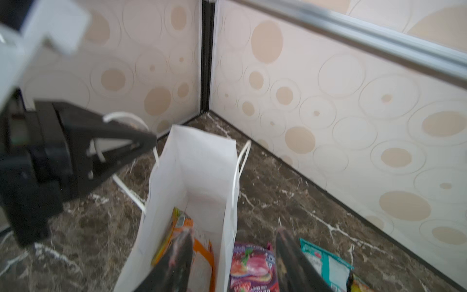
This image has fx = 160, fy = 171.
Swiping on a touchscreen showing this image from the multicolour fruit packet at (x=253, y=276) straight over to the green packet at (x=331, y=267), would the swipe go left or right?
right
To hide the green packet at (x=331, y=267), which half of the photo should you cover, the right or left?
right
